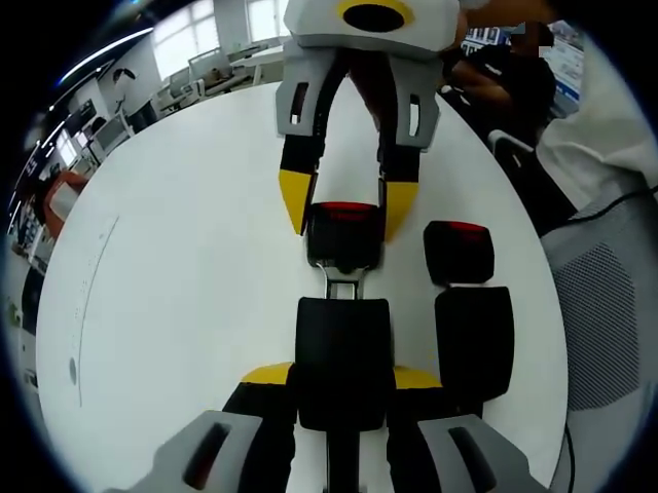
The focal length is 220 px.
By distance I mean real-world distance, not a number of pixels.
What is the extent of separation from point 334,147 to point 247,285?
0.578 feet

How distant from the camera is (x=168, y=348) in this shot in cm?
12.3

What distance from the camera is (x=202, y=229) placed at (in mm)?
173

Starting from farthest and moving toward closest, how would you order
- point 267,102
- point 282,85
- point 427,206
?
point 267,102 → point 427,206 → point 282,85

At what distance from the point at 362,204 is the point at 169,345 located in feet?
0.598

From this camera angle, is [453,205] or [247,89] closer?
[453,205]

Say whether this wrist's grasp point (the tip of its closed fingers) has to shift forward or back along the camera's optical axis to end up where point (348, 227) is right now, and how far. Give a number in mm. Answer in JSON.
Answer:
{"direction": "forward", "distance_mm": 23}

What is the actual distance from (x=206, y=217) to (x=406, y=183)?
17.9 cm

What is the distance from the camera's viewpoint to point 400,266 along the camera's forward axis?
154mm

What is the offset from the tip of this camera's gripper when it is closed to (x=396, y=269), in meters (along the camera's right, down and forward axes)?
(0.039, -0.053, 0.037)

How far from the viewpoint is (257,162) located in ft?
0.702

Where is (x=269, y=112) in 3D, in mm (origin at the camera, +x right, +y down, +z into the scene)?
(-110, -246, 282)

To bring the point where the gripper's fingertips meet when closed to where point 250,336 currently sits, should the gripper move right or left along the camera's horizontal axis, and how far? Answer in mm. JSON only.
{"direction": "left", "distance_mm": 61}

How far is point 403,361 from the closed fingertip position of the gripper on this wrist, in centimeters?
3.9

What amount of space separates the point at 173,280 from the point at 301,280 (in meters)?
0.117

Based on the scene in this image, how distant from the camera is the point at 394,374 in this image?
0.091m

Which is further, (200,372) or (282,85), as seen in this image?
(200,372)

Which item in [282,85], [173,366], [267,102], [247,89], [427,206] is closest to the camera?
[282,85]

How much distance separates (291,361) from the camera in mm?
125

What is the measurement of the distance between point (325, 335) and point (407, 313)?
63 millimetres

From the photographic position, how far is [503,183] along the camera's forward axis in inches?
8.12

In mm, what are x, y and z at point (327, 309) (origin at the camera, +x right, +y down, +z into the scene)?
(-5, 25, 113)

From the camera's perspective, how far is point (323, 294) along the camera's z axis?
0.476ft

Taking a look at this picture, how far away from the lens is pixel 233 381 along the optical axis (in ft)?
0.382

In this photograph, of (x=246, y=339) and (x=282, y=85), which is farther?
(x=246, y=339)

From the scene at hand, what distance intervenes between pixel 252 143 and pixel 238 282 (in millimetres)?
194

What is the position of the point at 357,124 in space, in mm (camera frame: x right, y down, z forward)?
(27, -186, 251)
